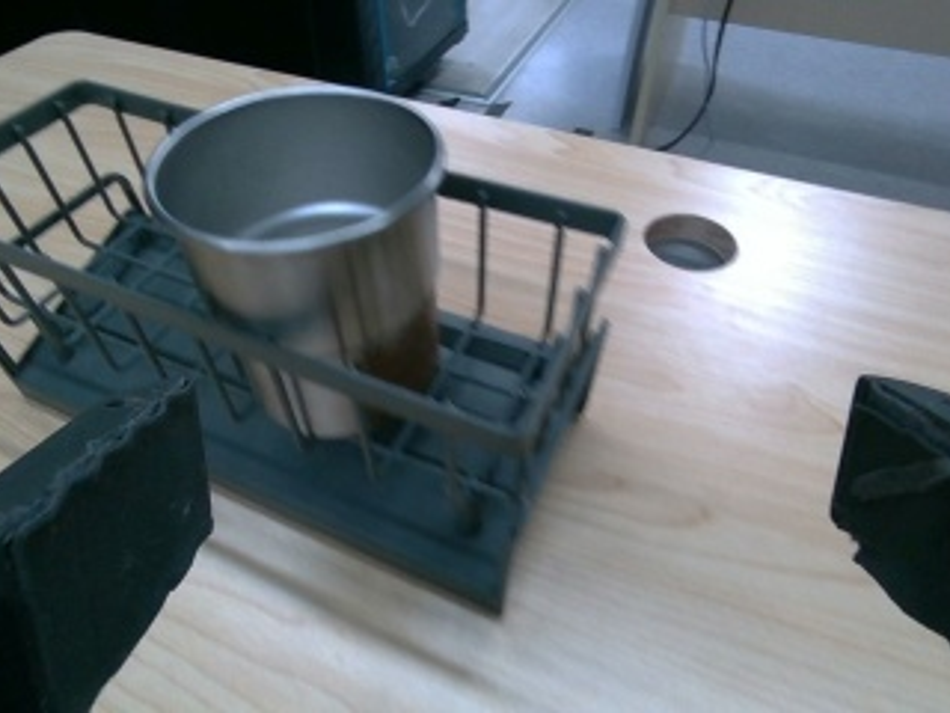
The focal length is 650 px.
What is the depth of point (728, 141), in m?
1.688
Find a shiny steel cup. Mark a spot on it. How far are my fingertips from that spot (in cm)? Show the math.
Where the fingertips would meet: at (516, 393), depth ≈ 11.2 cm
Shiny steel cup: at (292, 176), depth ≈ 21.2 cm
Forward = object depth − fingertip depth = 21.2 − 11.2 = 10.0 cm
Right of the fingertips ≈ -6.6 cm
Down from the fingertips ≈ -6.6 cm
Straight-line distance = √(forward² + right² + down²) = √(10.0² + (-6.6)² + (-6.6)²) = 13.7 cm
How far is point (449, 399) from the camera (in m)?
0.240
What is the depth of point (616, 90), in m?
1.879
